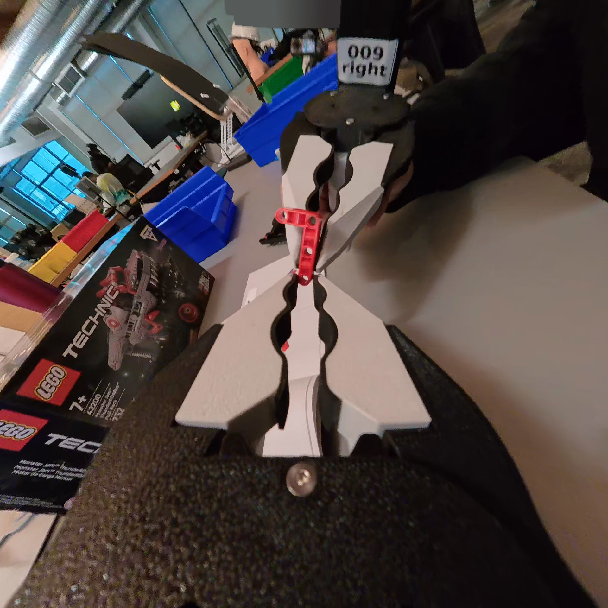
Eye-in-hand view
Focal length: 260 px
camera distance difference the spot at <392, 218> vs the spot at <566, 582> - 25.3 centimeters
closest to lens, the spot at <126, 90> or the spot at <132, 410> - The spot at <132, 410>
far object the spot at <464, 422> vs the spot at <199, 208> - The spot at <199, 208>
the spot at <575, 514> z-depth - 11.1 centimeters
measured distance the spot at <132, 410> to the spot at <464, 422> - 8.5 centimeters
